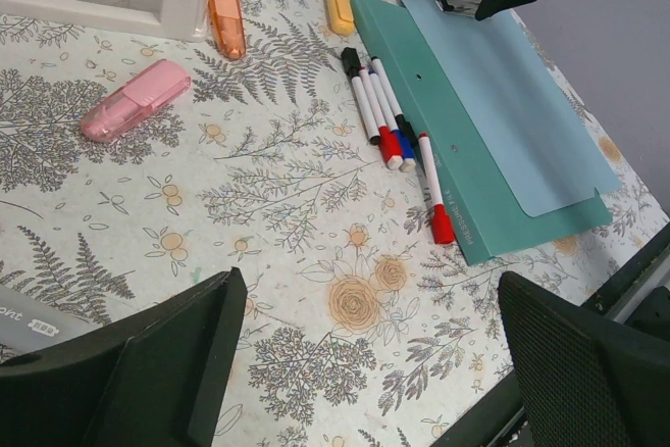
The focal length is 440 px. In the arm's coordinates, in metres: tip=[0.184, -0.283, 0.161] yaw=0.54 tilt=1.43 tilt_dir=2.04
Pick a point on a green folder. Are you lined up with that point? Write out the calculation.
Green folder: at (495, 229)
Going straight down, the gripper lands at: (256, 366)
Gap right in the picture ≈ 0.193 m
Gap up in the picture ≈ 0.136 m
Picture right, in the arm's axes = (cos(yaw), sin(yaw)) = (cos(0.54), sin(0.54)) = (0.858, 0.514)
Picture up, in the arm's axes = (-sin(yaw), cos(yaw)) = (-0.514, 0.858)
Move = gap right · picture right + gap up · picture up = 0.193 · (0.858, 0.514) + 0.136 · (-0.514, 0.858) = (0.096, 0.216) m
Target = tip + move = (0.184, -0.283) + (0.096, 0.216) = (0.280, -0.067) m
Distance to move = √(0.096² + 0.216²) = 0.236 m
Lined up (within 0.02 m)? 0.236 ≥ 0.02, so no
